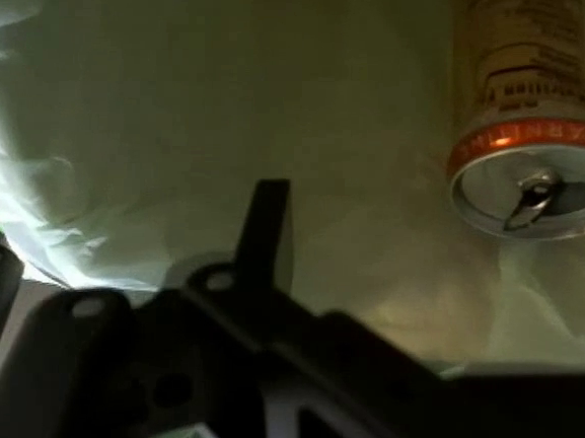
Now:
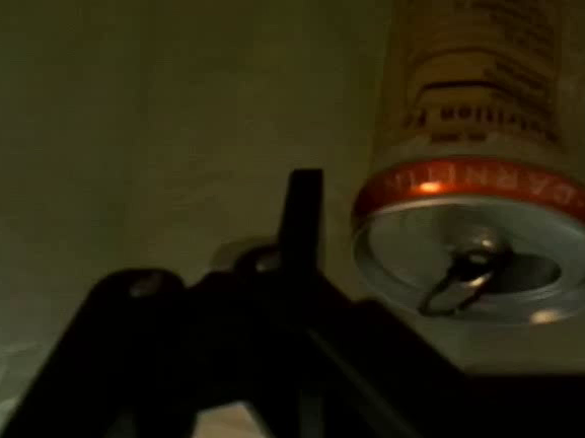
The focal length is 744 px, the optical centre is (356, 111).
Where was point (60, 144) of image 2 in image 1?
[229, 142]
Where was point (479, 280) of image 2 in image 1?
[542, 203]
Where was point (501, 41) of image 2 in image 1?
[541, 35]
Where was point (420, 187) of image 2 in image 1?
[495, 142]
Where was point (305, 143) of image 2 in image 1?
[395, 124]
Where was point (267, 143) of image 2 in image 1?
[370, 126]
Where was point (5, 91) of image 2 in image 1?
[190, 109]
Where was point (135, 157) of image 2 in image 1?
[278, 147]
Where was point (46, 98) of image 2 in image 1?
[214, 111]
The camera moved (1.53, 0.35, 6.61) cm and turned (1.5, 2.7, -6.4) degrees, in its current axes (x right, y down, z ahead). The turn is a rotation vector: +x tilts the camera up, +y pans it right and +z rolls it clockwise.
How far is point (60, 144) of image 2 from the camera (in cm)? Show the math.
Same point in image 1: (229, 142)
Lens distortion: small
Without the rotation = (229, 142) rotated by (-1.5, -2.7, 6.4) degrees = (189, 145)
Parallax in x = 189 - 60 = 129 px
Pixels from centre = 189 - 356 = -167 px
Depth = (focal length * move right - pixels from centre * move ahead) / parallax = (744 * 1.53 - (-167) * 6.61) / 129 = (1138.32 - (-1103.87)) / 129 = 2242.19 / 129 = 17.4 cm
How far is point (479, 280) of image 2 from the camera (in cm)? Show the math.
Same point in image 1: (542, 203)
Lens distortion: small
Without the rotation = (542, 203) rotated by (-1.5, -2.7, 6.4) degrees = (494, 240)
Parallax in y = 240 - 280 = -40 px
Pixels from centre = 240 - 111 = 129 px
Depth = (focal length * move down - pixels from centre * move ahead) / parallax = (744 * 0.35 - 129 * 6.61) / (-40) = (260.4 - 852.69) / (-40) = -592.29 / (-40) = 14.8 cm
